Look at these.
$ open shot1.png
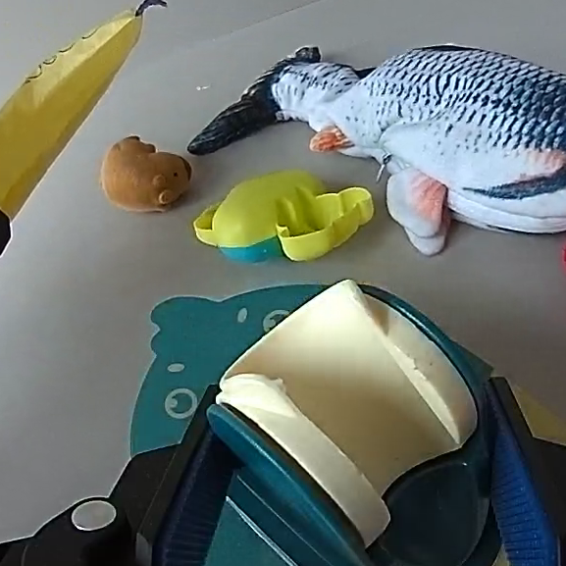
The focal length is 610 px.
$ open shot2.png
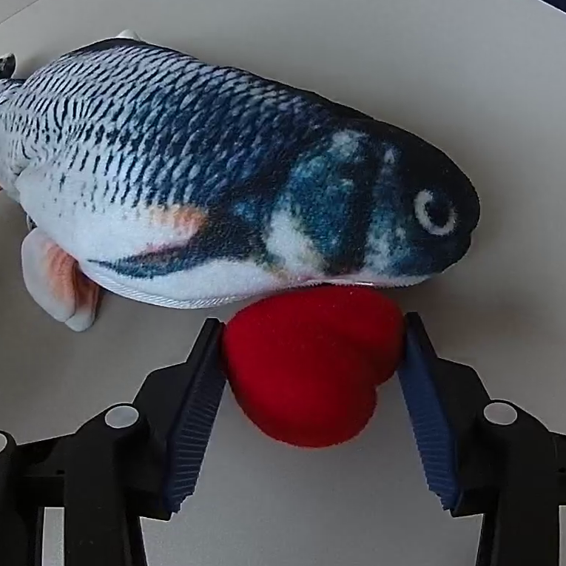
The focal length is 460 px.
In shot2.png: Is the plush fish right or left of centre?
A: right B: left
B: left
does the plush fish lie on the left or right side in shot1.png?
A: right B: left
A: right
